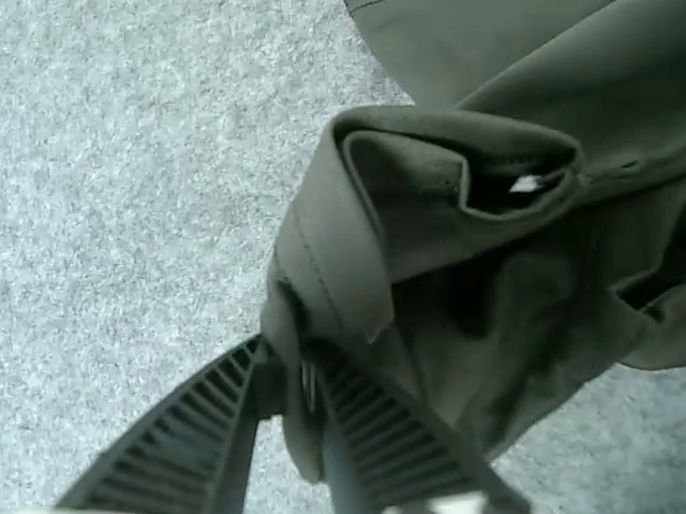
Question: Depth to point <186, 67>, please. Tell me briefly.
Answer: Depth: 11.2 inches.

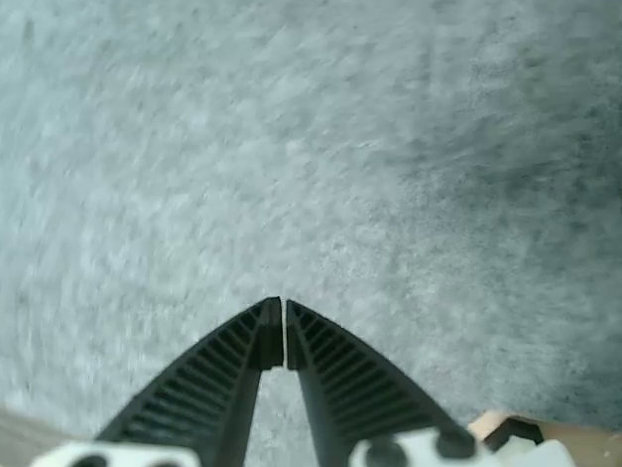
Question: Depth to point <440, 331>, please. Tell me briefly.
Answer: Depth: 8.2 inches.

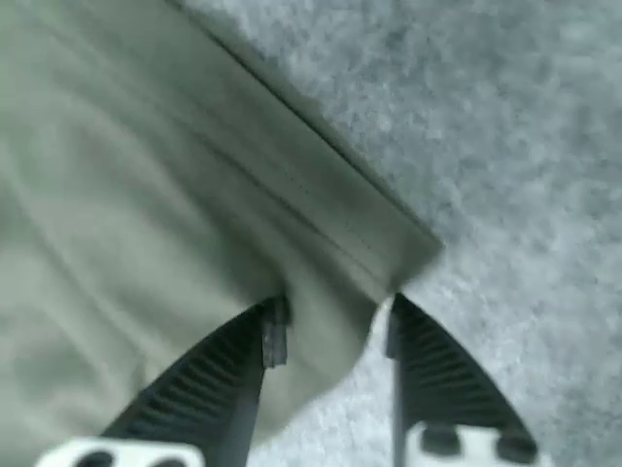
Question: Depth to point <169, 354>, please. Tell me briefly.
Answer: Depth: 4.8 inches.

